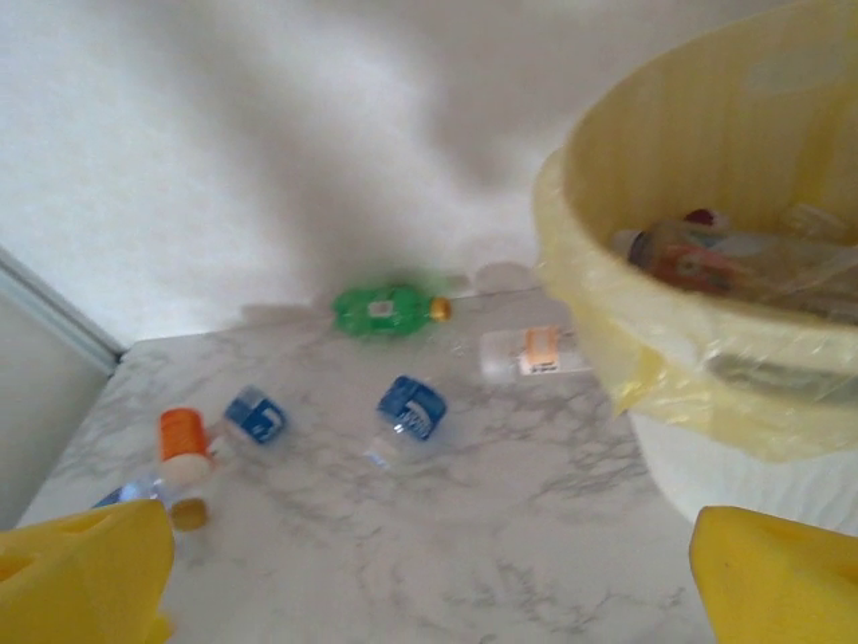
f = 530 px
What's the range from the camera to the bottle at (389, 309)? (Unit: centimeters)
~64.9cm
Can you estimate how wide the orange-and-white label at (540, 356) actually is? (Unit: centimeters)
~3.4cm
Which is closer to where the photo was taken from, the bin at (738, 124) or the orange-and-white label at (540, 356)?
the bin
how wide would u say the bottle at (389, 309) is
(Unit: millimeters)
~61mm
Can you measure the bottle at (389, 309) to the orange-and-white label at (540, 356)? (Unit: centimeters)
~20.7cm
